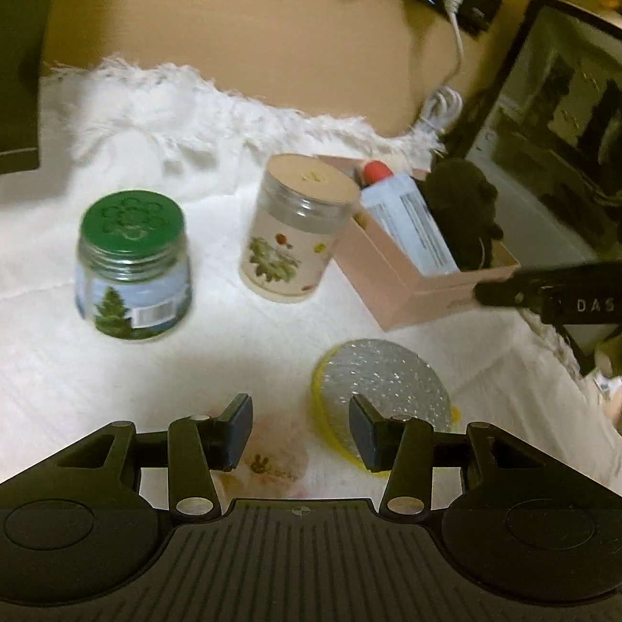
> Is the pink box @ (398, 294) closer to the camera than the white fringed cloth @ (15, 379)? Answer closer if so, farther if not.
Farther.
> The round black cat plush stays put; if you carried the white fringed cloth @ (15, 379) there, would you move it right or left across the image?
Right.
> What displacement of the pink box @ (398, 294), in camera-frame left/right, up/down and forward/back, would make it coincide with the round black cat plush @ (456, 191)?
7.2cm to the right / 10.4cm up / 2.3cm forward.
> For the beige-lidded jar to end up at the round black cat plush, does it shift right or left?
Right.
